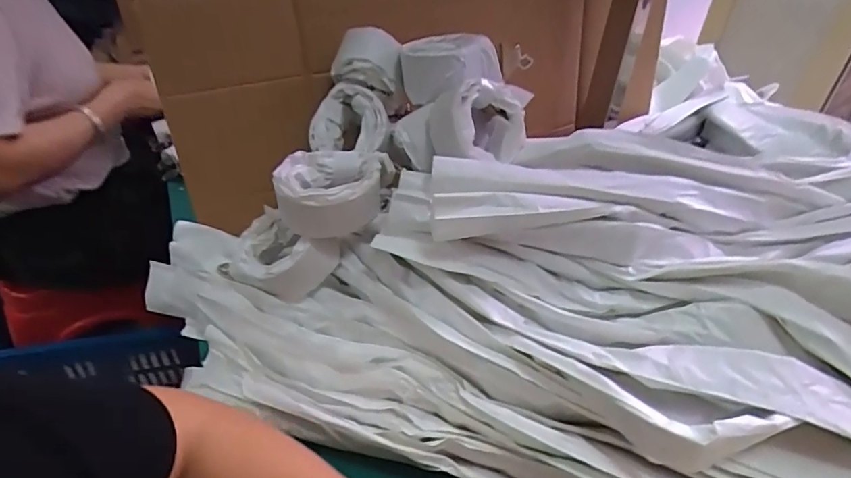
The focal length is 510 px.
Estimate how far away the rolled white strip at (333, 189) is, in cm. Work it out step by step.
Edges: (272, 175), (394, 175)
Physical size ≈ 12.2 cm
Apparent size = 394 - 272 = 122 px
Distance from the camera = focal length × physical size / apparent size = 510 × 12.2 / 122 = 51.0 cm
